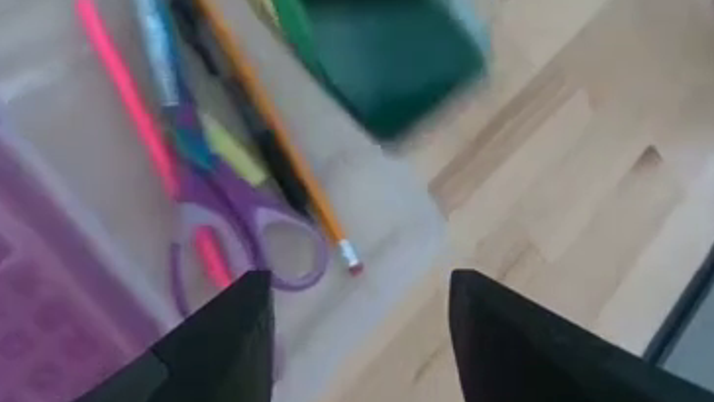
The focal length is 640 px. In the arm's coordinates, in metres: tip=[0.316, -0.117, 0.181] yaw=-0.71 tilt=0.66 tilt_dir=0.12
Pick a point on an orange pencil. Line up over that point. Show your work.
Orange pencil: pixel (279, 132)
Where the gripper would land: (152, 283)
Error right in the picture ≈ 0.066 m
Error up in the picture ≈ 0.070 m
Picture right, in the arm's axes = (cos(yaw), sin(yaw)) = (cos(-0.71), sin(-0.71)) = (0.758, -0.652)
Picture up, in the arm's axes = (-sin(yaw), cos(yaw)) = (0.652, 0.758)
Move = error right · picture right + error up · picture up = 0.066 · (0.758, -0.652) + 0.070 · (0.652, 0.758) = (0.096, 0.010) m
New position = tip + move = (0.316, -0.117) + (0.096, 0.010) = (0.412, -0.107) m
Length of the move = √(0.096² + 0.010²) = 0.097 m
Lined up to begin with (within 0.02 m)? 0.097 ≥ 0.02, so no
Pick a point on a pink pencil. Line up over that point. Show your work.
Pink pencil: pixel (130, 97)
Where the gripper would land: (152, 283)
Error right in the picture ≈ -0.005 m
Error up in the picture ≈ 0.078 m
Picture right, in the arm's axes = (cos(yaw), sin(yaw)) = (cos(-0.71), sin(-0.71)) = (0.758, -0.652)
Picture up, in the arm's axes = (-sin(yaw), cos(yaw)) = (0.652, 0.758)
Move = error right · picture right + error up · picture up = -0.005 · (0.758, -0.652) + 0.078 · (0.652, 0.758) = (0.047, 0.062) m
New position = tip + move = (0.316, -0.117) + (0.047, 0.062) = (0.363, -0.055) m
Length of the move = √(0.047² + 0.062²) = 0.078 m
Lined up to begin with (within 0.02 m)? 0.078 ≥ 0.02, so no
